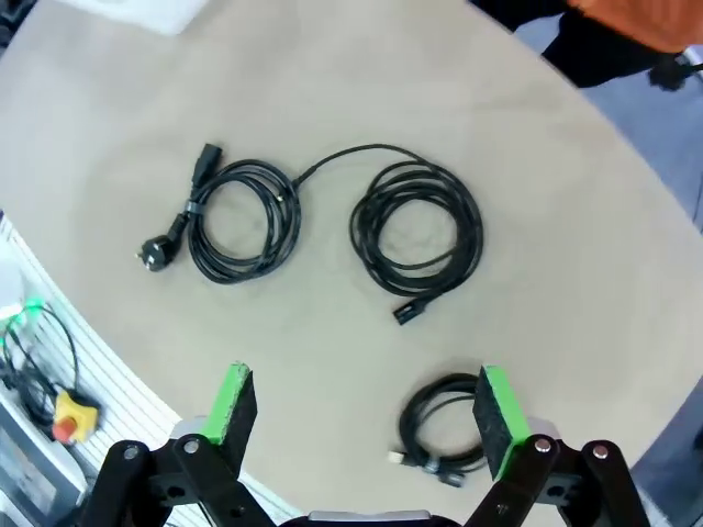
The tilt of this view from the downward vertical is 6 deg.
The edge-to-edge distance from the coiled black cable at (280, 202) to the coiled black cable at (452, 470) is 19 centimeters.
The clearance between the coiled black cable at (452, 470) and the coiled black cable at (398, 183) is 7 centimeters.
